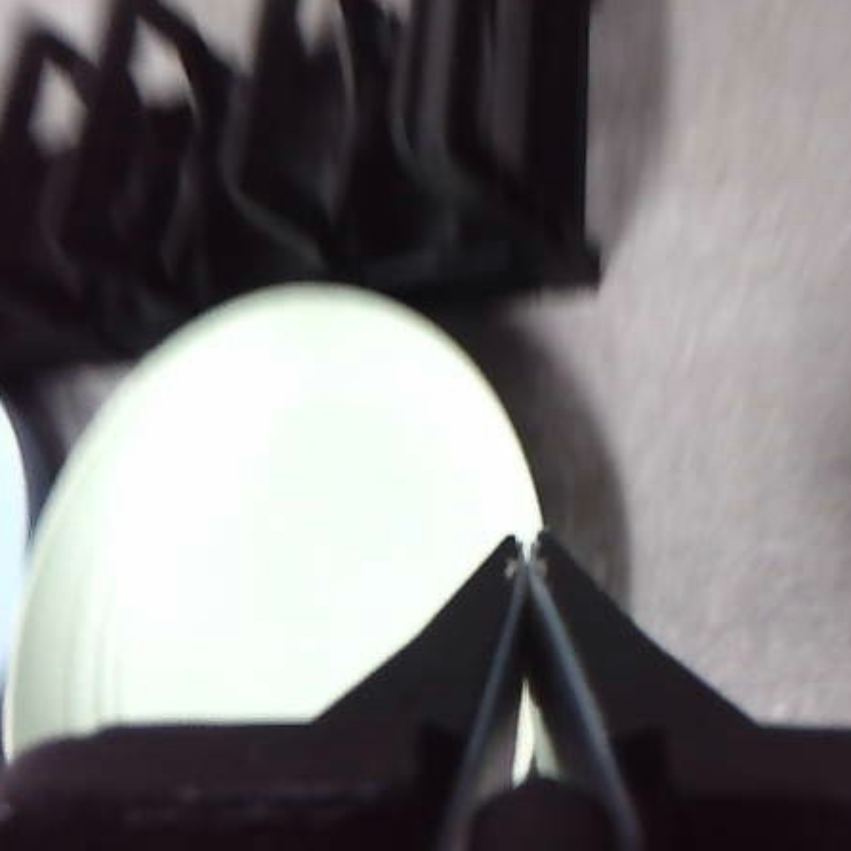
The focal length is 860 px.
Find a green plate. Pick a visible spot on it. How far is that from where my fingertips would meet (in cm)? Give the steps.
Where the fingertips would meet: at (527, 556), depth ≈ 13.4 cm
Green plate: at (266, 508), depth ≈ 28.1 cm
Forward = object depth - fingertip depth = 28.1 - 13.4 = 14.7 cm
Right of the fingertips ≈ -8.5 cm
Down from the fingertips ≈ 1.3 cm
Straight-line distance = √(forward² + right² + down²) = √(14.7² + (-8.5)² + 1.3²) = 17.0 cm
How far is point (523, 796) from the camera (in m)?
0.068
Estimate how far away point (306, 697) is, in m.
0.252
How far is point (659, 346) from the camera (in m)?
0.237
